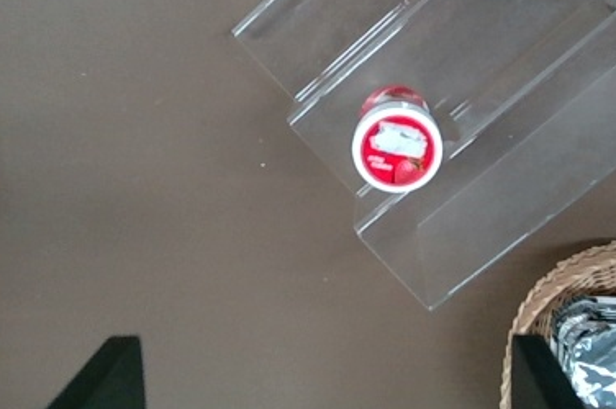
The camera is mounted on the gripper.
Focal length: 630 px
Q1. Could you estimate how far the red gum bottle at pixel (398, 141) is from the fingertips of the gripper, in inches?
A1. Approximately 9.1 inches.

